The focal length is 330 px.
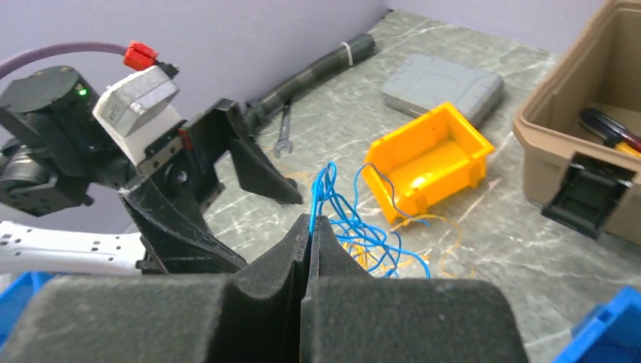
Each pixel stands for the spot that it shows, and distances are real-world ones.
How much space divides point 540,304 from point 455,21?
60.8 cm

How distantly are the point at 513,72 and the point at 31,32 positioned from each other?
827mm

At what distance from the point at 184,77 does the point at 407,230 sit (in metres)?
0.548

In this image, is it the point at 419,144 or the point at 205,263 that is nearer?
the point at 205,263

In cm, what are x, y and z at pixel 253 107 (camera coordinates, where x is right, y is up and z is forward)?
(-17.2, 17.2, 77.4)

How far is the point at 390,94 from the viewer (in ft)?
2.076

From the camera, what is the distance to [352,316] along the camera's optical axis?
0.101ft

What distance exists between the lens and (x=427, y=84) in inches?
23.88

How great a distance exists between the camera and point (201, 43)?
67.5 centimetres

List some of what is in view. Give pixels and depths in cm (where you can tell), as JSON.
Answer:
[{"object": "blue cables", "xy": [363, 236]}, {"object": "wrench", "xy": [283, 136], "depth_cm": 75.1}]

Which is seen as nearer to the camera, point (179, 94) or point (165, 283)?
point (165, 283)

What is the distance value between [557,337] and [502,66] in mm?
473

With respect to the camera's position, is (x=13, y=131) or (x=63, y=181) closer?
(x=13, y=131)

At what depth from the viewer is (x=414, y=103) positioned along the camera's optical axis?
0.597 metres

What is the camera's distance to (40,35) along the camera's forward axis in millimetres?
529

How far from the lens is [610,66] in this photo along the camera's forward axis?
17.60 inches

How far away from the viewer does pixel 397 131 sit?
533mm

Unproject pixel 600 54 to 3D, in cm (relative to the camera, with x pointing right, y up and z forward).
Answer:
(35.0, 16.1, 41.4)
